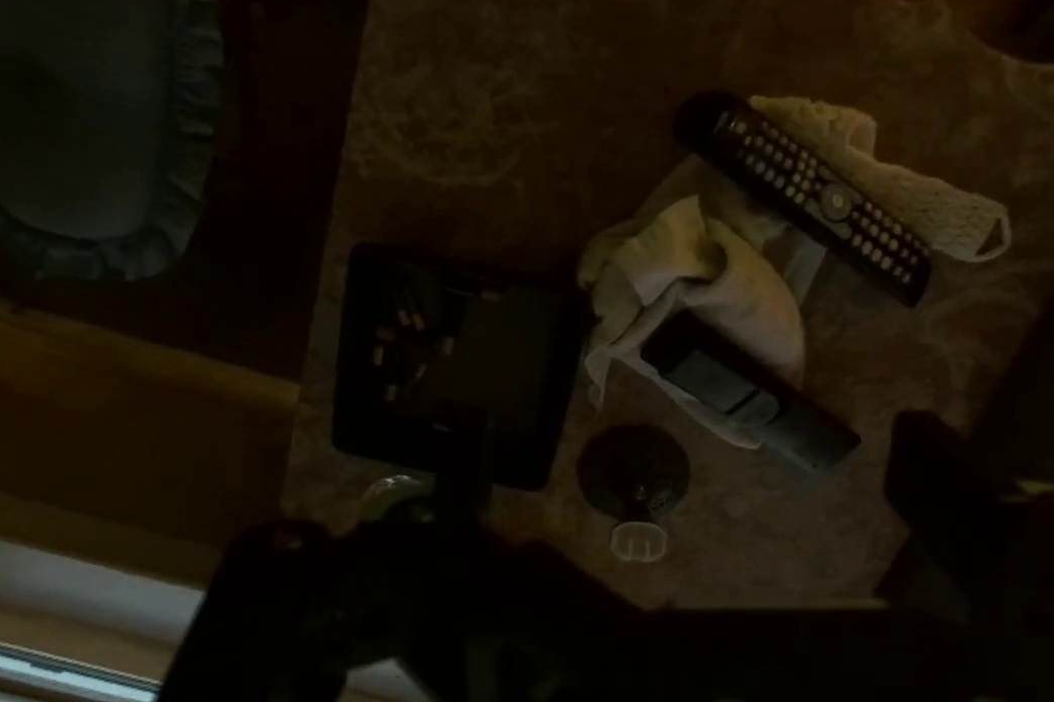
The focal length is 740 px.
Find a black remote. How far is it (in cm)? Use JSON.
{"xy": [728, 131], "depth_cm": 47.6}
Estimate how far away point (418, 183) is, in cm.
54.4
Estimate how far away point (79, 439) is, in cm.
97.5
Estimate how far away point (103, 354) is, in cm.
117.1
